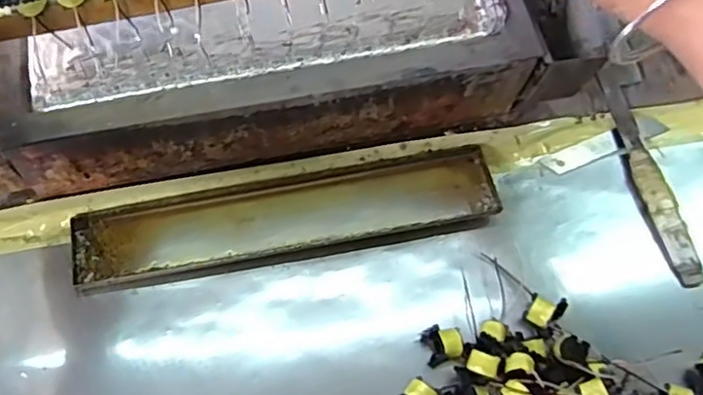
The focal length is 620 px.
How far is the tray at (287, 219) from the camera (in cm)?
44.6
